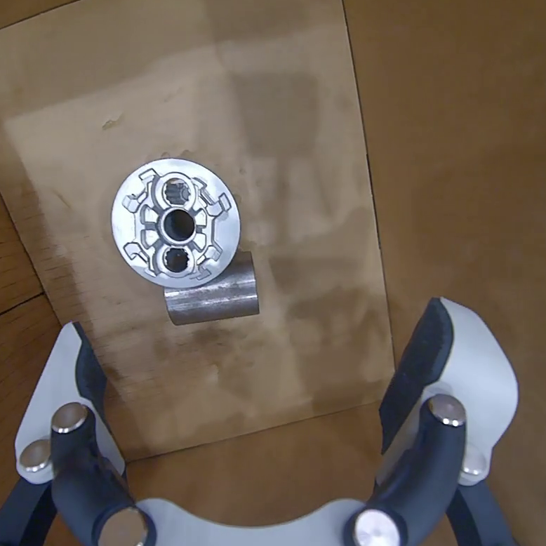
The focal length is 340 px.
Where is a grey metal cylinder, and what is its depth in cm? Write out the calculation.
Pixel: (230, 295)
Opposite edges: (164, 295), (256, 281)
Size in pixels = sqrt((256 - 164)^2 + (295 - 281)^2) = 93 px
True size: about 4.9 cm
Depth = focal length * true size / size in pixels = 340 * 4.9 / 93 = 17.9 cm
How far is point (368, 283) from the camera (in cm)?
22.1
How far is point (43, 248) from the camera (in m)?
0.201
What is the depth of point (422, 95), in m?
0.128
